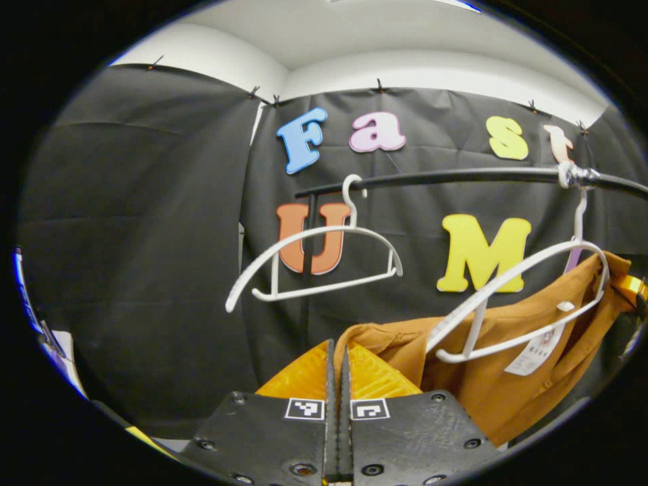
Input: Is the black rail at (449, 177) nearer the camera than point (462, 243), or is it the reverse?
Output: the black rail at (449, 177)
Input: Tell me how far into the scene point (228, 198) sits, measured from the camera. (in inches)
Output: 32.1 inches
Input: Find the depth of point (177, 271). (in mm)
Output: 643 millimetres
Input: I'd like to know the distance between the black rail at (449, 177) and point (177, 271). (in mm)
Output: 824 millimetres
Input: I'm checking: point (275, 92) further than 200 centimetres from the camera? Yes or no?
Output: no
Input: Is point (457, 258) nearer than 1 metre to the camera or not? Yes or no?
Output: yes
